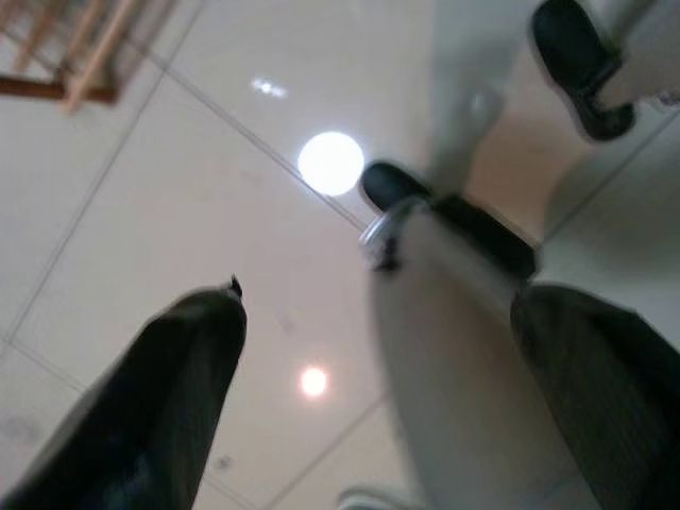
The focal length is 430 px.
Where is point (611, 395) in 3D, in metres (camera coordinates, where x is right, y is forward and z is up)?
(0.043, 0.068, -0.022)

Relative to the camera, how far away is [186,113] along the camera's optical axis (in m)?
0.63

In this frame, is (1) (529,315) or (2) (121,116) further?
(2) (121,116)

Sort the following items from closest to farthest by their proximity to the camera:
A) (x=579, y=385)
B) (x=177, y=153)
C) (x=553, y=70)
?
(x=579, y=385)
(x=553, y=70)
(x=177, y=153)

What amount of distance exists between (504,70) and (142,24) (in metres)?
0.50

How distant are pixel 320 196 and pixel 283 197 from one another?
57 mm

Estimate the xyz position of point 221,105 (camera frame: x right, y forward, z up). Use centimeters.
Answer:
(-17.7, 61.9, 21.9)

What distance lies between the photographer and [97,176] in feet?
2.22

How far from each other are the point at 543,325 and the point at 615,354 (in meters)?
0.02

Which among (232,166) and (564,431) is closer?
(564,431)

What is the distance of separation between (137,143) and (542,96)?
0.59 meters

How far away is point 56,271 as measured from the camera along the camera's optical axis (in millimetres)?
750

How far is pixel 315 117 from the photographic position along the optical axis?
61.4cm

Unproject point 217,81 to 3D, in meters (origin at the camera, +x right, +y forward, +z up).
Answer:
(-0.180, 0.608, 0.250)

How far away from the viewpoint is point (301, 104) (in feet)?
2.00

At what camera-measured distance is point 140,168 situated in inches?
26.15

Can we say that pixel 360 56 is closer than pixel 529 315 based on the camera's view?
No

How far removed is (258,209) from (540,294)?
0.60 meters

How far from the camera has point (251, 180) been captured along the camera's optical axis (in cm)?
65.4

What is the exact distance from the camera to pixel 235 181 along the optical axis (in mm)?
657

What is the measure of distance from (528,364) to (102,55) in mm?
683

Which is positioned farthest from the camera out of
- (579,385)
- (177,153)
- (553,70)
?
(177,153)

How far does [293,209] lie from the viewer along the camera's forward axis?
2.151ft
